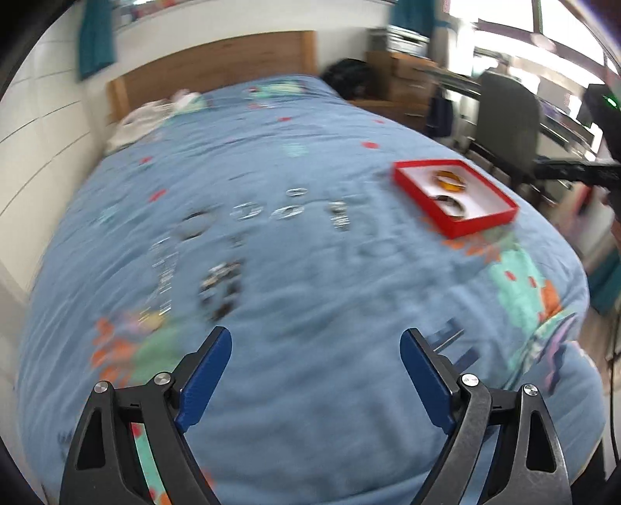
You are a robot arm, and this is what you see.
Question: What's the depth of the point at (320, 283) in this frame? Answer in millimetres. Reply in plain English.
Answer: Its depth is about 284mm.

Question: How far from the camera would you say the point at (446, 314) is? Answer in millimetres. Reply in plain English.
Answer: Somewhere near 250mm.

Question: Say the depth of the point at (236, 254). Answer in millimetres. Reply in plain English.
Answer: 317mm from the camera.

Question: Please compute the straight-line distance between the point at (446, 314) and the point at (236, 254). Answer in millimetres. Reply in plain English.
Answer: They're about 283mm apart.

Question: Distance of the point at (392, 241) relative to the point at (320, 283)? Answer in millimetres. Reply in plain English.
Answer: approx 120mm

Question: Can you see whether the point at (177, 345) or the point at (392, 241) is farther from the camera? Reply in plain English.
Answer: That would be the point at (392, 241).

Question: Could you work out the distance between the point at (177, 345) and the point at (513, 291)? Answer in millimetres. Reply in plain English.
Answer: Around 451mm, point to point.

